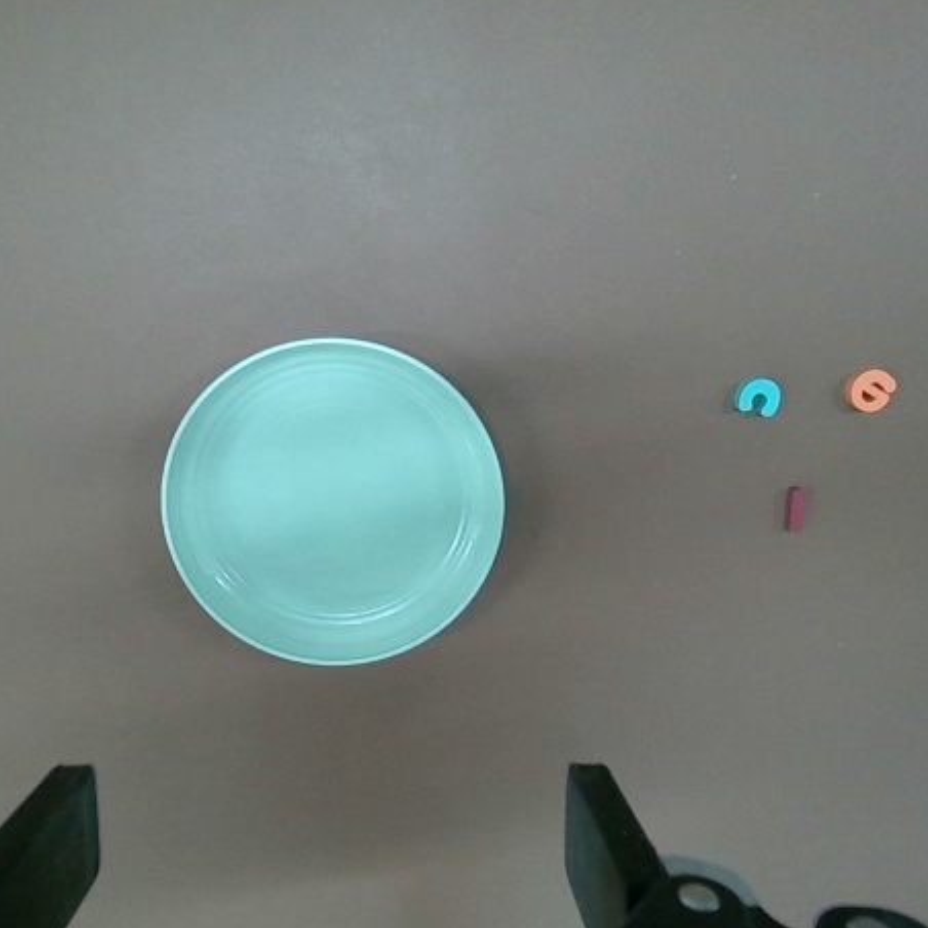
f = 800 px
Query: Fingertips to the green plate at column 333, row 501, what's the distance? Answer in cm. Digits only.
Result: 32.0
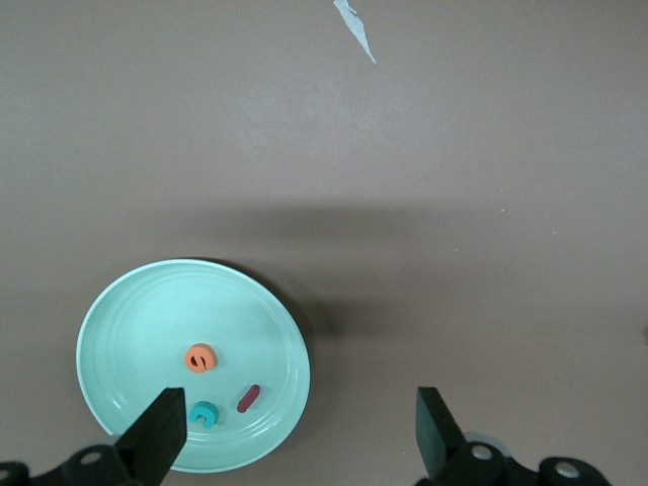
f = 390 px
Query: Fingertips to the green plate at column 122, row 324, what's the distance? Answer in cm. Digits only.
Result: 24.3
